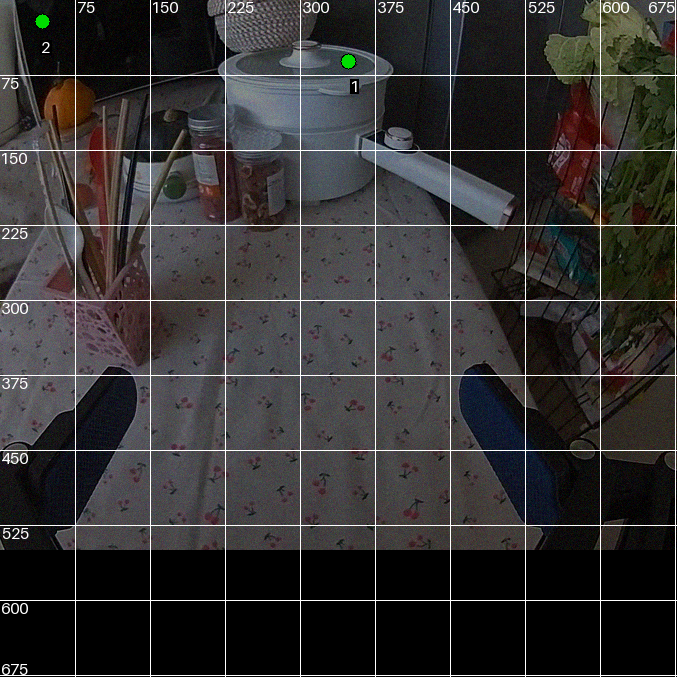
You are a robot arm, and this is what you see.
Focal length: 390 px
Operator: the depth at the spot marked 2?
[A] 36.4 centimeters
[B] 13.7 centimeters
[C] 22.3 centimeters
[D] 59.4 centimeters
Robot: [A]
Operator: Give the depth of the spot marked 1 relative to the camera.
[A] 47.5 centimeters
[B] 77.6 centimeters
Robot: [A]
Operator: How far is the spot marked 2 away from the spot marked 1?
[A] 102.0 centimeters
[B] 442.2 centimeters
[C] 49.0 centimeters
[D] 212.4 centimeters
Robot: [C]
